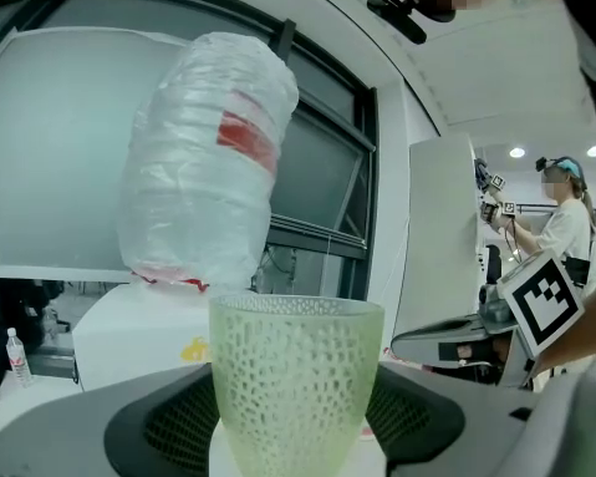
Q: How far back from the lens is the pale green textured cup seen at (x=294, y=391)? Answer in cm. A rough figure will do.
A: Approximately 6 centimeters.
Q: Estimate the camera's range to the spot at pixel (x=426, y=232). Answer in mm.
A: About 1046 millimeters from the camera.
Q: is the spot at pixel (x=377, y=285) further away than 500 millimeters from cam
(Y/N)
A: Y
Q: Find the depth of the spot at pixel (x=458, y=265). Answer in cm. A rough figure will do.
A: It's about 86 centimeters away.
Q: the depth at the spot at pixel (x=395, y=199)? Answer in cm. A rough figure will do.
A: The depth is 124 centimeters.
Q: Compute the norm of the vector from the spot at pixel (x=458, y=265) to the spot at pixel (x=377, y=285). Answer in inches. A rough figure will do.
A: It comes to 21 inches.
